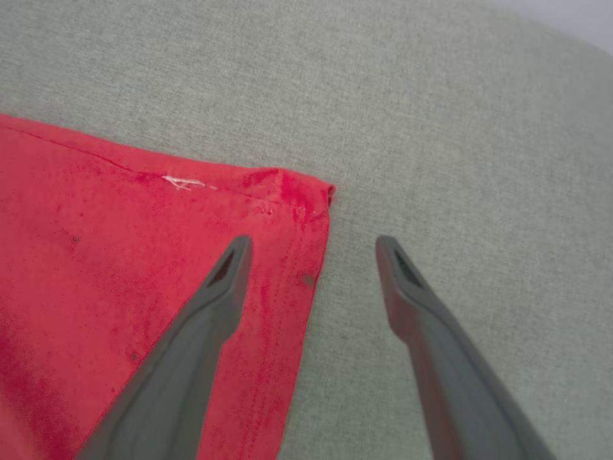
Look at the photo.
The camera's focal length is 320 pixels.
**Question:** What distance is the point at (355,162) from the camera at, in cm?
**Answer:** 17.8

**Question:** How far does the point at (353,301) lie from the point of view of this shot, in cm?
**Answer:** 16.1

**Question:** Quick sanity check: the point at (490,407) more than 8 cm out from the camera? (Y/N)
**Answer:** N

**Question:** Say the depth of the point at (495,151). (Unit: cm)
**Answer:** 19.6

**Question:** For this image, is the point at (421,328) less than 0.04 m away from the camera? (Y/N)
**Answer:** N

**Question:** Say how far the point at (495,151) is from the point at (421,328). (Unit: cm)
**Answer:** 17.2

